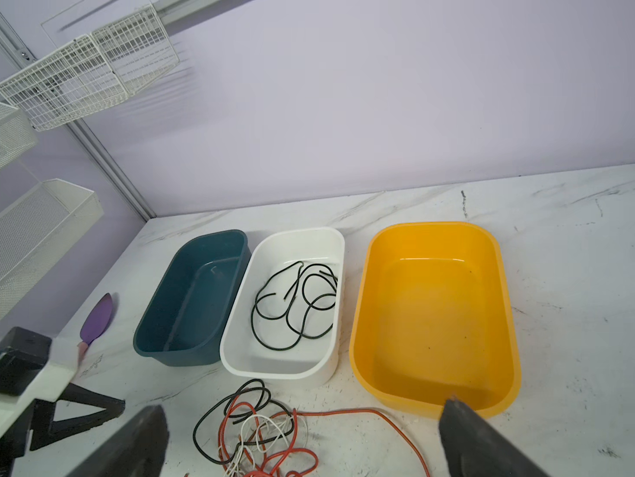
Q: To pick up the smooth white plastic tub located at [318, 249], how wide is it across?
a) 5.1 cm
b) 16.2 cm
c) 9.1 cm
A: b
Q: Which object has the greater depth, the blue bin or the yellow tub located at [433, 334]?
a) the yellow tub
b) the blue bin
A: b
